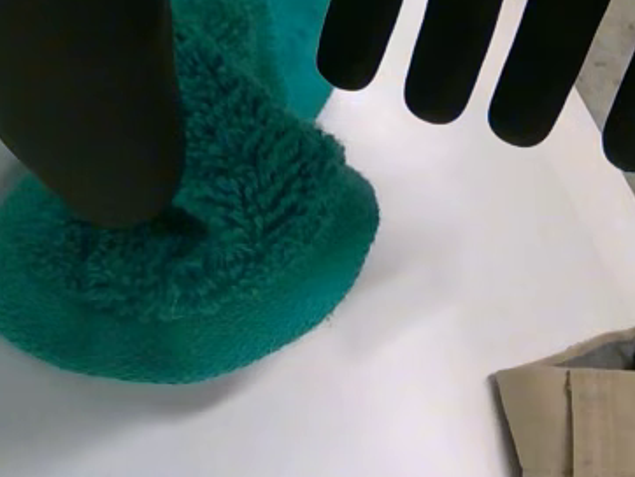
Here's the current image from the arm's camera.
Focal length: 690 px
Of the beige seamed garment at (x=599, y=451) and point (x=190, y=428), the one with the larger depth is the beige seamed garment at (x=599, y=451).
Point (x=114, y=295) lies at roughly 141 millimeters from the camera.
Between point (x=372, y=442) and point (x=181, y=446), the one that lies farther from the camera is point (x=372, y=442).
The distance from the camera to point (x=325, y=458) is 179 millimeters.
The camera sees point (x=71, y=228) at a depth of 139 millimeters.
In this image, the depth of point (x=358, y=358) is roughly 203 millimeters.
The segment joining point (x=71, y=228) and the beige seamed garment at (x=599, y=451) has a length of 171 millimeters.
